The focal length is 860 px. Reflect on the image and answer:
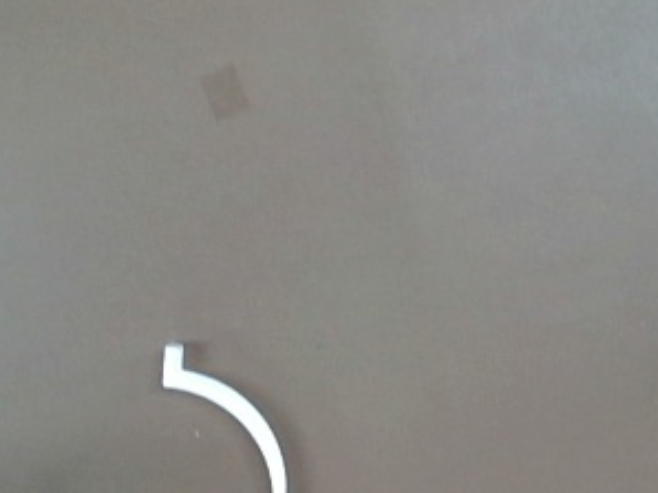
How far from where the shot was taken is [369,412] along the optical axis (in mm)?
573

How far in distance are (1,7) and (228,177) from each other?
17.8cm

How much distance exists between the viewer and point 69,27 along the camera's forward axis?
0.56m

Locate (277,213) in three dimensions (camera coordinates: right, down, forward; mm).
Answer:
(-34, -21, 569)

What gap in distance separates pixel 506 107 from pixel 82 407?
345 millimetres

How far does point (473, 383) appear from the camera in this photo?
0.57m

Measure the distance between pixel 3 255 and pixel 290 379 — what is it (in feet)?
0.67

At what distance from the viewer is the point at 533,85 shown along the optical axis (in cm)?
56.4

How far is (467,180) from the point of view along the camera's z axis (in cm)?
56.7

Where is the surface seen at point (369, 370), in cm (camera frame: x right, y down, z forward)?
(2.8, 8.4, 57.3)

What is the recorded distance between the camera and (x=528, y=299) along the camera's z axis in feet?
1.87

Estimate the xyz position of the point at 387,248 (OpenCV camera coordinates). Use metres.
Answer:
(0.039, 0.002, 0.569)

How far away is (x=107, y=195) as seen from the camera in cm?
56.9

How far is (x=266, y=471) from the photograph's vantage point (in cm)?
57.5

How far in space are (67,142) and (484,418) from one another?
33.1 cm

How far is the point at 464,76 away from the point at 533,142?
62mm

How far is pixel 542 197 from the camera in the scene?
56.7cm

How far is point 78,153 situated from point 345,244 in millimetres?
183
